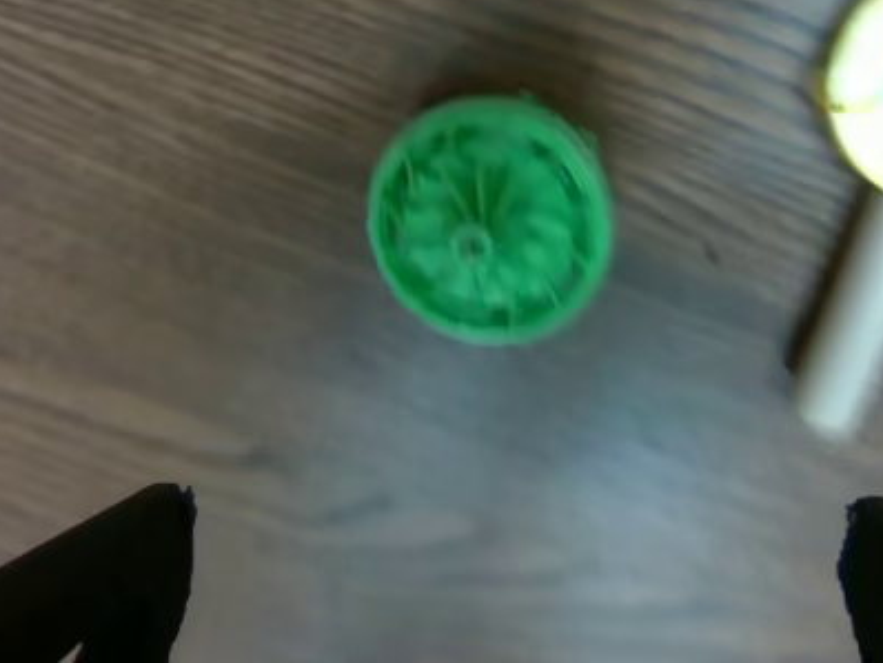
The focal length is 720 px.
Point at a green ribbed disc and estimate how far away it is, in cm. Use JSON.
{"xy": [486, 222], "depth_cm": 14.6}
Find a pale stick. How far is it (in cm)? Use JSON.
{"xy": [875, 311], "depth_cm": 14.9}
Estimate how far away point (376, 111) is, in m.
0.17
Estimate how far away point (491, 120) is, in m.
0.14
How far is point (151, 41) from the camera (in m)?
0.17
